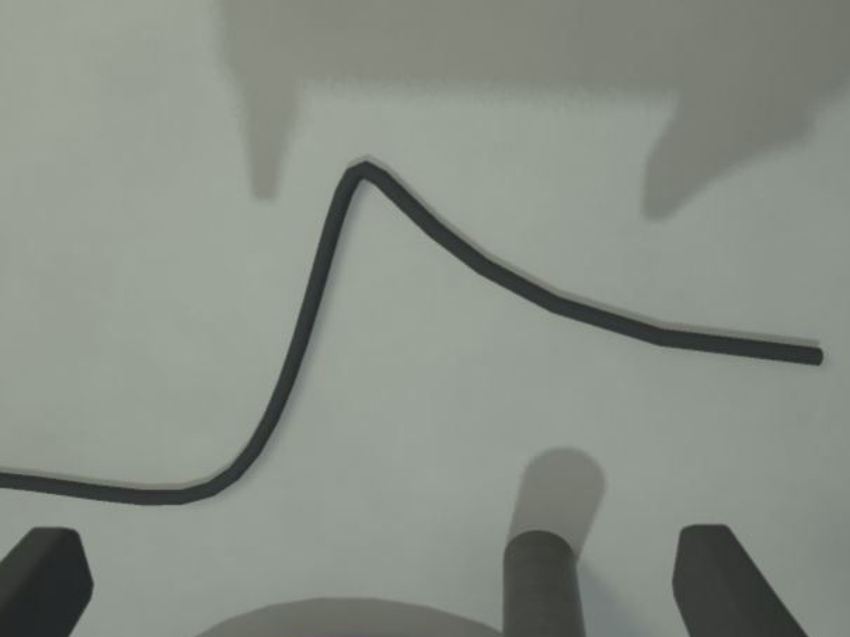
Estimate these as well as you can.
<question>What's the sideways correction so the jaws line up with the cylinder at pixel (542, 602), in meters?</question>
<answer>right by 0.036</answer>
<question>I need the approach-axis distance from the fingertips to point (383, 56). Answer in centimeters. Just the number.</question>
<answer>10.1</answer>
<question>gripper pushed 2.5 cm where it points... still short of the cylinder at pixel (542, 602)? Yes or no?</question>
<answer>Yes</answer>
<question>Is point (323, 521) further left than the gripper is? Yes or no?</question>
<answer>Yes</answer>
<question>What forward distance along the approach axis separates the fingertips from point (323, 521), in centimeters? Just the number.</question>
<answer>8.7</answer>
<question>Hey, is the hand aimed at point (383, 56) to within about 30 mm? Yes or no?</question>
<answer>No</answer>
